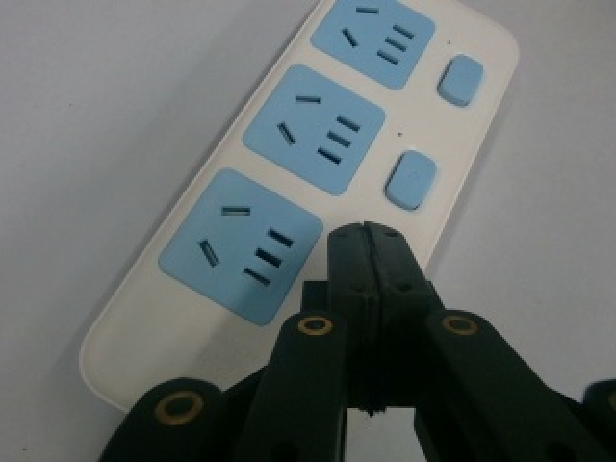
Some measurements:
**Starting from the centre of the picture, which direction leads toward the small blue button seen at (407, 187), left or right? Return JSON.**
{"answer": "right"}

**To make the centring error on the small blue button seen at (407, 187) worse, should the camera be rotated right or left? Return JSON.**
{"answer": "left"}

